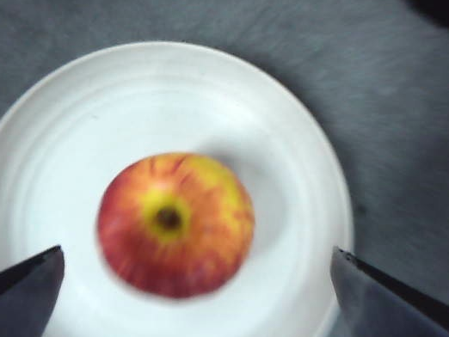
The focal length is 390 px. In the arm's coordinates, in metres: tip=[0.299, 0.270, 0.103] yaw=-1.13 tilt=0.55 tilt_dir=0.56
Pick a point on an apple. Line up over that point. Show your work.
Apple: pixel (175, 224)
Where the gripper would land: (209, 255)
Error right in the image ≈ -0.013 m
Error up in the image ≈ 0.012 m
Image right, in the arm's axes = (cos(yaw), sin(yaw)) = (cos(-1.13), sin(-1.13)) = (0.427, -0.904)
Image up, in the arm's axes = (-sin(yaw), cos(yaw)) = (0.904, 0.427)
Move = error right × image right + error up × image up = -0.013 × (0.427, -0.904) + 0.012 × (0.904, 0.427) = (0.005, 0.017) m
Goal = tip + move = (0.299, 0.270) + (0.005, 0.017) = (0.304, 0.287) m
Distance to move = √(0.005² + 0.017²) = 0.018 m
Lined up before the move (within 0.02 m)? 0.018 < 0.02, so yes
